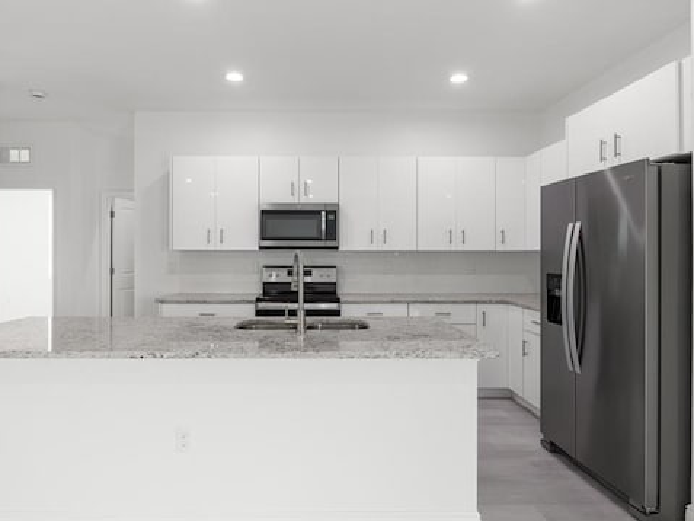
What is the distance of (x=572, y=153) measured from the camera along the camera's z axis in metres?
3.77

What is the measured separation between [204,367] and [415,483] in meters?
1.06

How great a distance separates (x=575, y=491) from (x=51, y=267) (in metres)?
5.72

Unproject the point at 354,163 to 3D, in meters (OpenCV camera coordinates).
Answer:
(0.06, -0.89, 5.23)

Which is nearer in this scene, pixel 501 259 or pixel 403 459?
pixel 403 459

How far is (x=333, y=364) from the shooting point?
2481mm

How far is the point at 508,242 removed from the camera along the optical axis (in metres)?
5.36

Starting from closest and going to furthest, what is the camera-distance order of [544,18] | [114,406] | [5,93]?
[114,406]
[544,18]
[5,93]

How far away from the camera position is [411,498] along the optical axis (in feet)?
8.24

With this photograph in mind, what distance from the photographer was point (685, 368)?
2701 millimetres

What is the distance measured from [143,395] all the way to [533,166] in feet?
13.2

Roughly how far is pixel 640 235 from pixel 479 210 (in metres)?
2.65

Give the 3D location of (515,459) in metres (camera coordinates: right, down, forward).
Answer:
(1.05, 1.25, 3.62)

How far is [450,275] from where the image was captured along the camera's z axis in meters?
5.76

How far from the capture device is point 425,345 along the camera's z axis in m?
2.33

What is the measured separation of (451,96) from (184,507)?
401cm

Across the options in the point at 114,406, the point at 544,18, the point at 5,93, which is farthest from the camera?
the point at 5,93

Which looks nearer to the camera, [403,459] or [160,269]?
[403,459]

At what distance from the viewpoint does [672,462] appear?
2.70 meters

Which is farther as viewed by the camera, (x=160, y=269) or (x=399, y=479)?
(x=160, y=269)

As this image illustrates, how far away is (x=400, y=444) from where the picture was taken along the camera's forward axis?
8.22 feet

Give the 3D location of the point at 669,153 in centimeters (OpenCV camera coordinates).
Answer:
(157, -52, 287)

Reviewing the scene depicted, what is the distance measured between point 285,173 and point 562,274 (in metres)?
2.70
